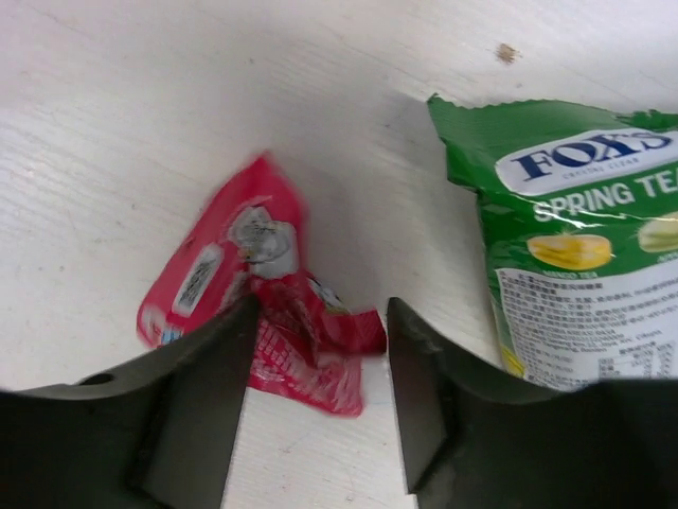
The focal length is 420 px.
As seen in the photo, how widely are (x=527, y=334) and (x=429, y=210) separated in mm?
54

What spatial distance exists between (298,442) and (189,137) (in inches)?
5.30

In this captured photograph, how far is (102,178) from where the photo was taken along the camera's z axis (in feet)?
0.489

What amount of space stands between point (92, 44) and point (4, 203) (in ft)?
0.224

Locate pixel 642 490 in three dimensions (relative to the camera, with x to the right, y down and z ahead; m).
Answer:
(0.023, 0.017, 0.031)

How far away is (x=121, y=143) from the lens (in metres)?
0.145

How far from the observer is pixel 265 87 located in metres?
0.139

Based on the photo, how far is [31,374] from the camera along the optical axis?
6.92 inches

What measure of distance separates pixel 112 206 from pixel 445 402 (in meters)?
0.138

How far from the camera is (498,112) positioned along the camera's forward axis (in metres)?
0.117

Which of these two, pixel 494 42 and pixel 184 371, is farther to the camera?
pixel 494 42

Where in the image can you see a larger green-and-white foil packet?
(572, 244)

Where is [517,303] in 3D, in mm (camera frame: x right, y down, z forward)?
(51, 12, 119)

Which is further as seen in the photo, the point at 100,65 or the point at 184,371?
the point at 100,65

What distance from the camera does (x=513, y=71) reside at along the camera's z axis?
13.6cm

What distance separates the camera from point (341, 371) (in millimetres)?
148

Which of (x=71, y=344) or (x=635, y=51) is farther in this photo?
(x=71, y=344)

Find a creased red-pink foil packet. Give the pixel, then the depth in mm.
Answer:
(238, 270), 131 mm

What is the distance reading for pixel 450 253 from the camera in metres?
0.156
